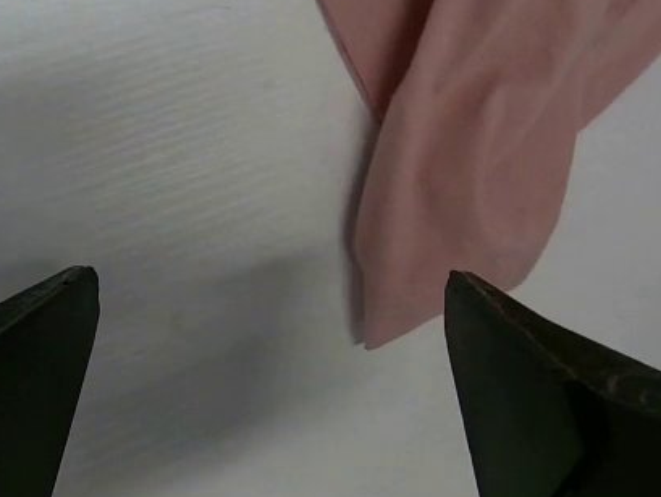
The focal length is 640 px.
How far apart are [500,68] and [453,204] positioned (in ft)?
0.145

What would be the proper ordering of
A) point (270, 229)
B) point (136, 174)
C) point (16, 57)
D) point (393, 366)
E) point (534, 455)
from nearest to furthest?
point (534, 455) → point (16, 57) → point (136, 174) → point (270, 229) → point (393, 366)

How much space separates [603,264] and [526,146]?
9.0cm

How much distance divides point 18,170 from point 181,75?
1.96 inches

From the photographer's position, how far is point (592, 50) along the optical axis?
23.2 cm

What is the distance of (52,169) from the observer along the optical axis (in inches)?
6.38

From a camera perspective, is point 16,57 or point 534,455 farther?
point 16,57

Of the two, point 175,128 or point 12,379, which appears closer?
point 12,379

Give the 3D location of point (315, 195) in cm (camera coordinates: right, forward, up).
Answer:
(-0.5, 20.2, 1.7)

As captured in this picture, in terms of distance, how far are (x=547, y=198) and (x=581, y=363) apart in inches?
5.82

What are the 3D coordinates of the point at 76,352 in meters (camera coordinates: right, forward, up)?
(-0.055, 0.135, -0.022)

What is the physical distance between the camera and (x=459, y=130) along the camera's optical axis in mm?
198

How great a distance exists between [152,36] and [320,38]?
5.0 centimetres

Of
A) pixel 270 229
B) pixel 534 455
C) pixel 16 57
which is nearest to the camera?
pixel 534 455

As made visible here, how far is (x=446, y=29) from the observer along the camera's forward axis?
7.36 inches

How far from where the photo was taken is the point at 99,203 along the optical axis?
0.171m

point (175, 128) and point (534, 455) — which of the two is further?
point (175, 128)

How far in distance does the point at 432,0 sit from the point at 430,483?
194 mm

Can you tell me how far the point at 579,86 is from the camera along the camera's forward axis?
229mm

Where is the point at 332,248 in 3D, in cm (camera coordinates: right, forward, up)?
(0.0, 21.2, 0.0)

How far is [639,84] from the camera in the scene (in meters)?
0.257

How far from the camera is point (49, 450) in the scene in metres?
0.121

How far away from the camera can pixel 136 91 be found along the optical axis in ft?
0.543
